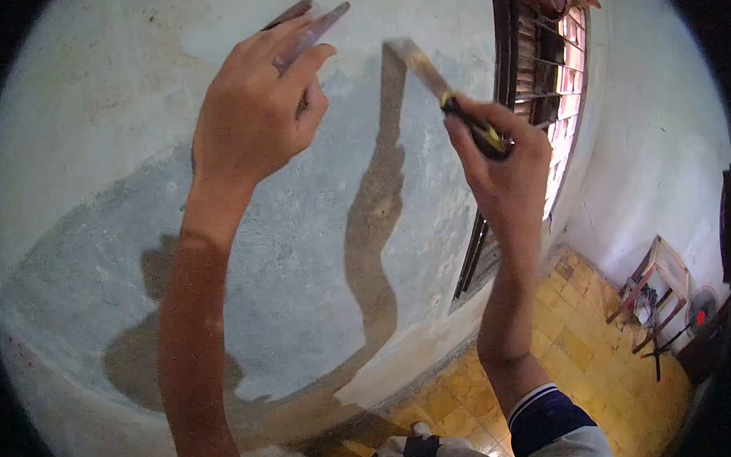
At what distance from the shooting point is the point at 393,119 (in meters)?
0.264

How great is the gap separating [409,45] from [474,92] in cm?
15.3

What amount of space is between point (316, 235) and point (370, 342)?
387 millimetres

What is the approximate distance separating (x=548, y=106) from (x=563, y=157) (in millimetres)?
409

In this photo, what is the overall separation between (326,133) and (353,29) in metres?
0.111

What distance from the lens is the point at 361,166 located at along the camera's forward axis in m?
0.275

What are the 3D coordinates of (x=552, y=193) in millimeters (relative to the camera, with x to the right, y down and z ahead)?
(866, -158, 906)

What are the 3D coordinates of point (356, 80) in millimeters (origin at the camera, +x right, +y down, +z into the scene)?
(-9, -146, 215)

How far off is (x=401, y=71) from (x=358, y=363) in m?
0.671

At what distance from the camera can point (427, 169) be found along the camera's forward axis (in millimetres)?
342

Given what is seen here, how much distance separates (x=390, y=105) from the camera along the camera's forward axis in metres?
0.251

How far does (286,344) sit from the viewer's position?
38.9 cm

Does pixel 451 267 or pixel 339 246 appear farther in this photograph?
pixel 451 267

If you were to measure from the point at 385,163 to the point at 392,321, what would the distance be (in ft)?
1.340

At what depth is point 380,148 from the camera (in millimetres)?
277

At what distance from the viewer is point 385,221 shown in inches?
13.90

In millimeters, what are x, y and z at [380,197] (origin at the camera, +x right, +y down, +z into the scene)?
(19, -40, 322)

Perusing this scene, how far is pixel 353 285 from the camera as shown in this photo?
0.395 m

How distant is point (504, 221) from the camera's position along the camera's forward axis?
17.0 cm
